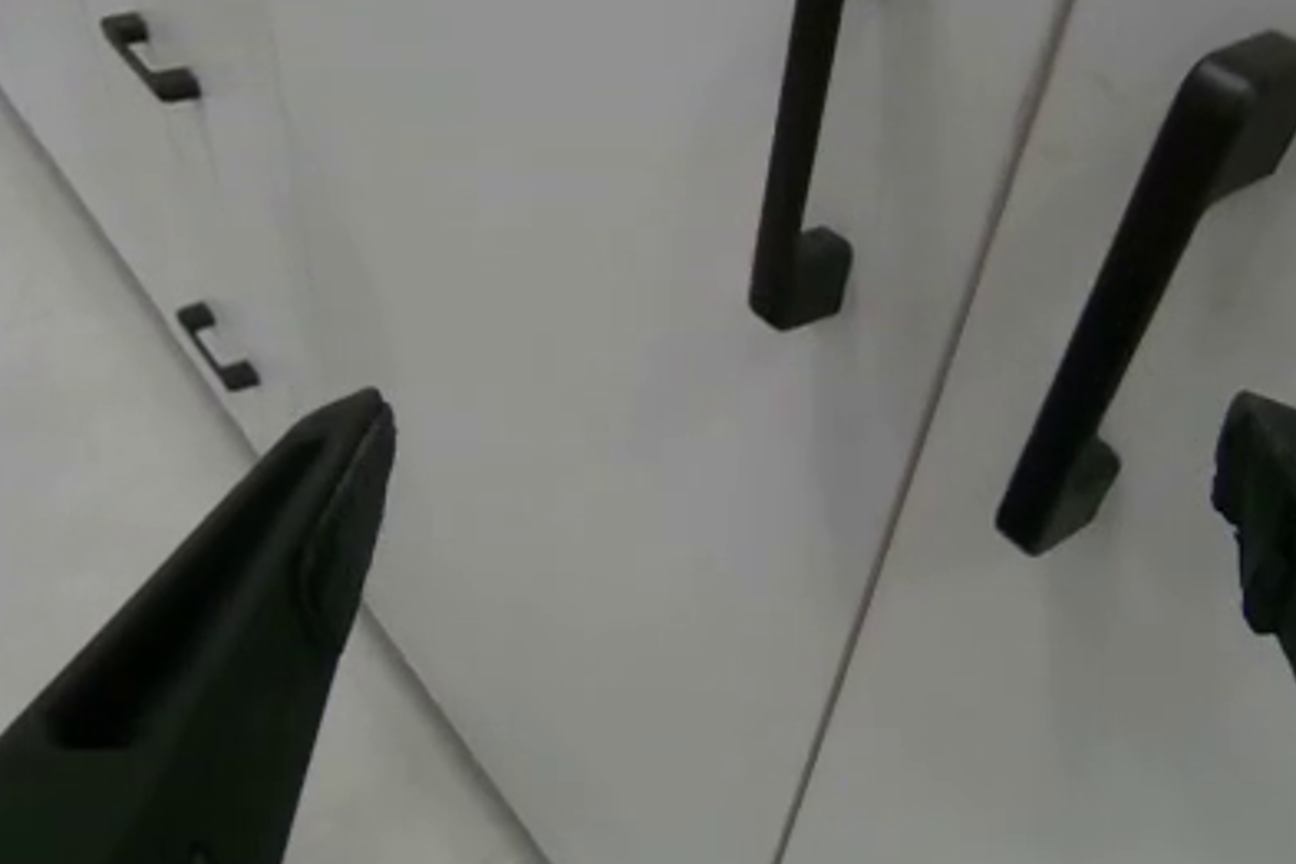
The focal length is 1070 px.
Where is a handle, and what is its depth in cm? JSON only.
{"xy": [1244, 93], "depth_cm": 13.5}
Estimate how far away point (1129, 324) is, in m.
0.155
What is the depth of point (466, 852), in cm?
74.8
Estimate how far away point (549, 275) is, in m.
0.354
